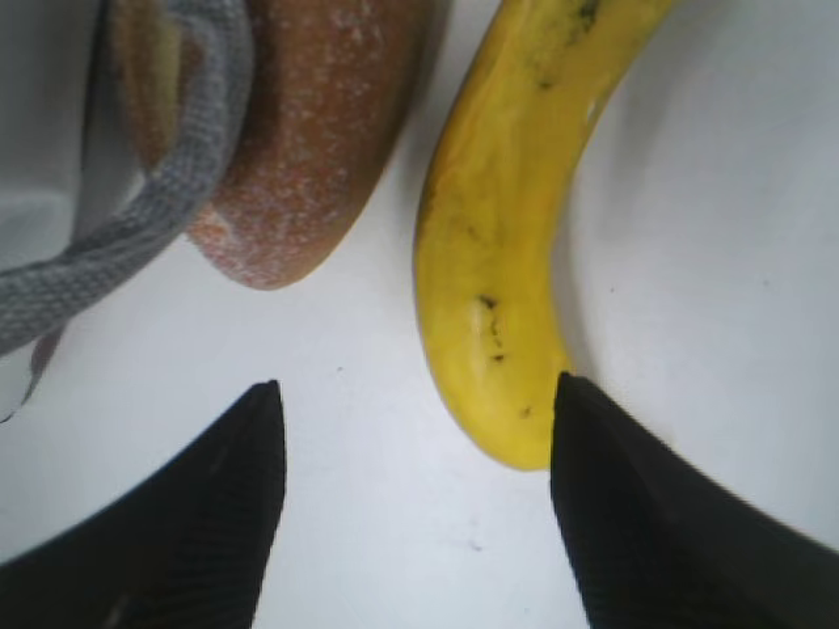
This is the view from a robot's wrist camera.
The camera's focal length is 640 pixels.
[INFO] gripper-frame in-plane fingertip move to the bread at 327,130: 0.02 metres left, 0.05 metres up.
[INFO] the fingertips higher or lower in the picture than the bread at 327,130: Lower.
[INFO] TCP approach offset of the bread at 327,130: 0.05 metres.
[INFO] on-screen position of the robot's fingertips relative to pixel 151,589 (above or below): Above.
